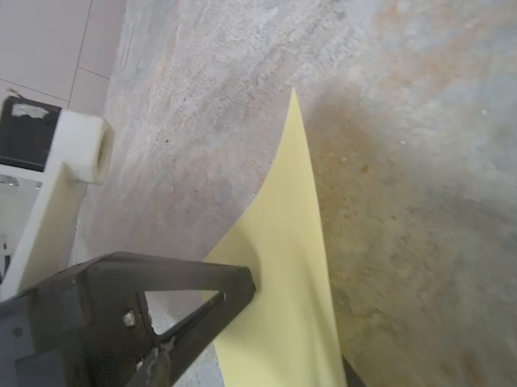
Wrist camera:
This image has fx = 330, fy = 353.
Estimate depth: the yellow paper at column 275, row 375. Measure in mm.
159 mm.

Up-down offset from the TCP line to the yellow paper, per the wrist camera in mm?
Down 62 mm.

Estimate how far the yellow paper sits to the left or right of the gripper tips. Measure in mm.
Right 15 mm.

